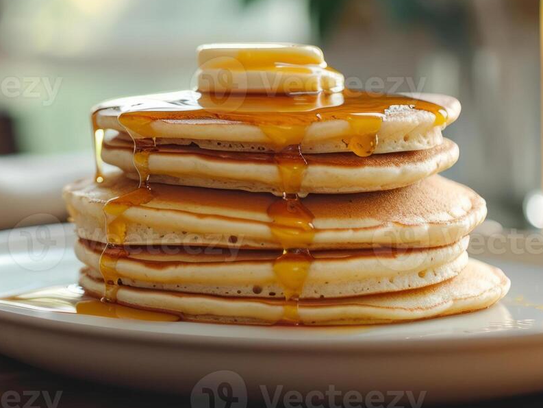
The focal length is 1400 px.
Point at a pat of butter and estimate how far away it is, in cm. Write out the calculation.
Pixel: (264, 69)
Edges: (199, 67), (342, 75)
Size in the image = sqrt((342 - 199)^2 + (75 - 67)^2) = 143 px
Actual size ≈ 4.2 cm
Depth = focal length * actual size / size in the image = 1400 * 4.2 / 143 = 41.1 cm
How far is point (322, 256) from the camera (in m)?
0.36
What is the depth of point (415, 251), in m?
0.37
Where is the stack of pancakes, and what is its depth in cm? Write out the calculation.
Pixel: (279, 204)
Edges: (67, 189), (484, 217)
Size in the image = sqrt((484 - 67)^2 + (217 - 189)^2) = 418 px
Actual size ≈ 11.2 cm
Depth = focal length * actual size / size in the image = 1400 * 11.2 / 418 = 37.5 cm
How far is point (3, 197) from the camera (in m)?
0.60
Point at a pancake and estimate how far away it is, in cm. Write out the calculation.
Pixel: (324, 310)
Edges: (92, 295), (508, 289)
Size in the image = sqrt((508 - 92)^2 + (295 - 289)^2) = 416 px
Actual size ≈ 11.0 cm
Depth = focal length * actual size / size in the image = 1400 * 11.0 / 416 = 37.0 cm
